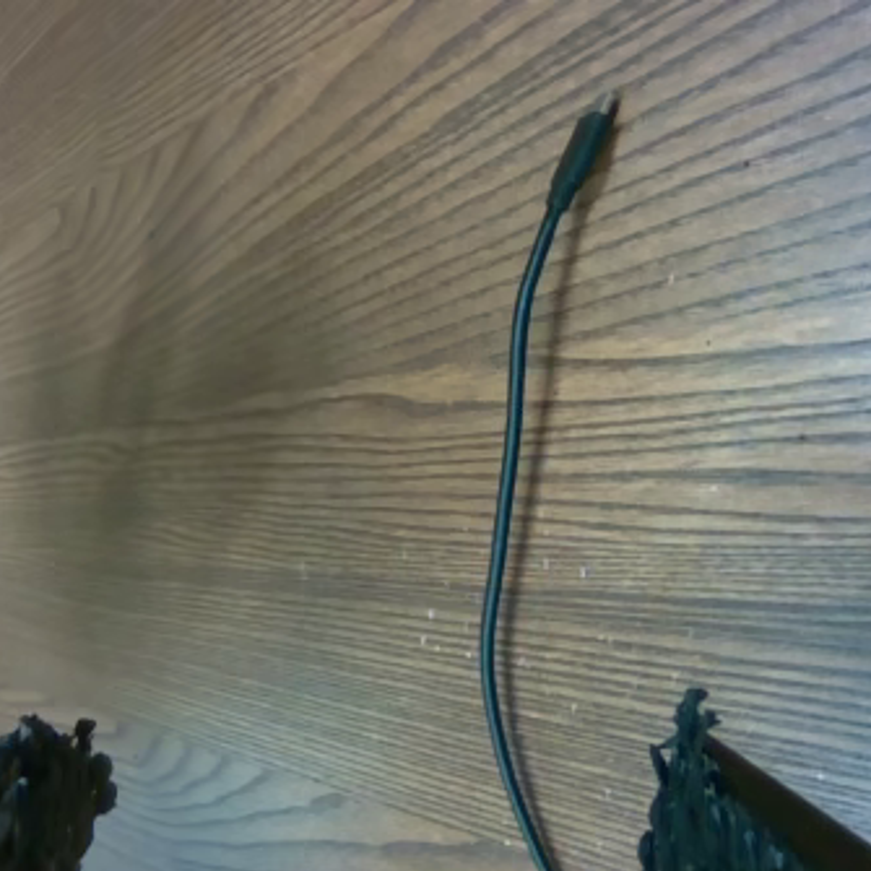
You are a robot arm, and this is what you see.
Would lining up on the connector @ (591, 131) mean heading right? Return a boolean.
true
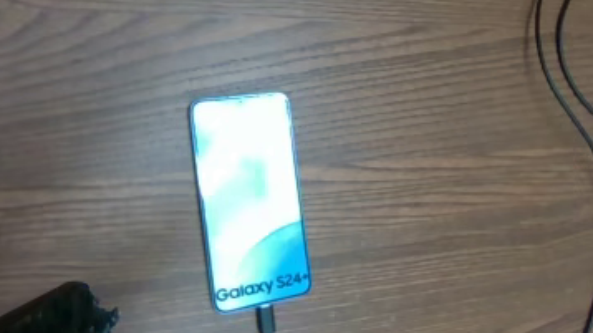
Would lining up on the phone @ (241, 123) mean heading right? Return a boolean.
false
